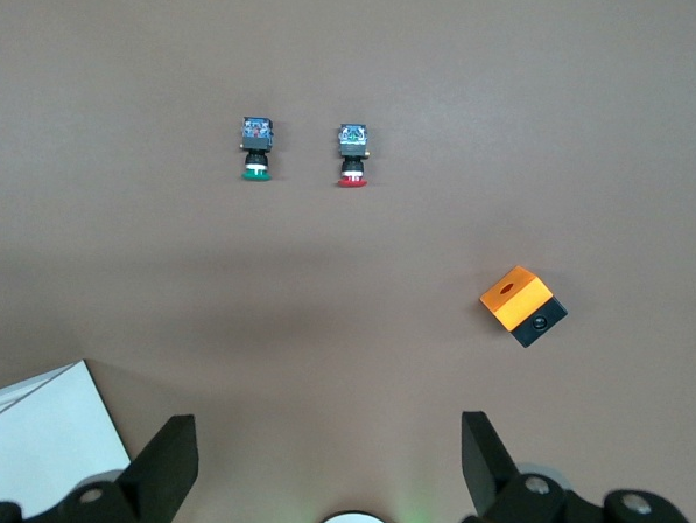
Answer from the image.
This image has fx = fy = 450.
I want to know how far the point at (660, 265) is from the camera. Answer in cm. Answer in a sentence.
Seen from the camera, the point at (660, 265) lies at a depth of 61.7 cm.

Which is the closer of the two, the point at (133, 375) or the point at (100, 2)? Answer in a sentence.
Between the point at (133, 375) and the point at (100, 2), the one more in the foreground is the point at (100, 2).

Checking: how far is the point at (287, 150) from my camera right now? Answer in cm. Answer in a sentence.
From the lens, the point at (287, 150) is about 60.9 cm away.

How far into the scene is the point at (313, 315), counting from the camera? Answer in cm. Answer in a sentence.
Relative to the camera, the point at (313, 315) sits at a depth of 65.4 cm.

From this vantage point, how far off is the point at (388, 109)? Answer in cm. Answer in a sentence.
By my estimate, the point at (388, 109) is 59.3 cm from the camera.

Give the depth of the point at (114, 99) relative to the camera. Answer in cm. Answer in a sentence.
From where the picture was taken, the point at (114, 99) is about 60.6 cm away.

